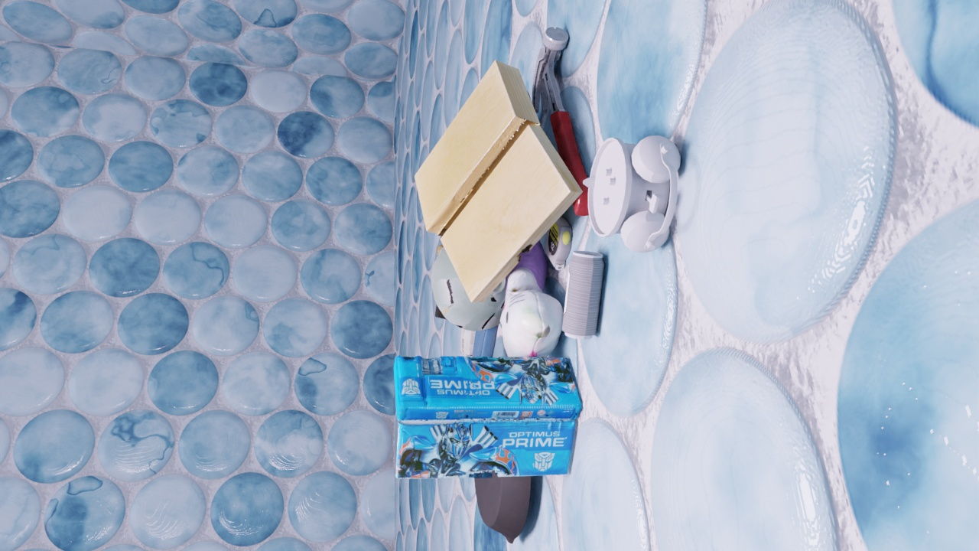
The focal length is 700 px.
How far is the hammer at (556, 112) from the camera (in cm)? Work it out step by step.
Edges: (550, 27), (576, 215)
Actual size across the view ≈ 27.3 cm
Size in pixels = √((576 − 550)² + (215 − 27)²) = 190 px
Depth = focal length × actual size ÷ size in pixels = 700 × 27.3 ÷ 190 = 100.6 cm
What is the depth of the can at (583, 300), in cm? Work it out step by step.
Edges: (586, 251), (578, 338)
Actual size across the view ≈ 11.1 cm
Size in pixels = √((586 − 578)² + (338 − 251)²) = 87 px
Depth = focal length × actual size ÷ size in pixels = 700 × 11.1 ÷ 87 = 89.3 cm
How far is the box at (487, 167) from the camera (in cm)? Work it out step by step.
Edges: (501, 63), (474, 301)
Actual size across the view ≈ 34.8 cm
Size in pixels = √((501 − 474)² + (301 − 63)²) = 240 px
Depth = focal length × actual size ÷ size in pixels = 700 × 34.8 ÷ 240 = 101.5 cm
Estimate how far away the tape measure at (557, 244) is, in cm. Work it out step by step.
Edges: (566, 220), (550, 264)
Actual size across the view ≈ 6.9 cm
Size in pixels = √((566 − 550)² + (264 − 220)²) = 47 px
Depth = focal length × actual size ÷ size in pixels = 700 × 6.9 ÷ 47 = 102.8 cm
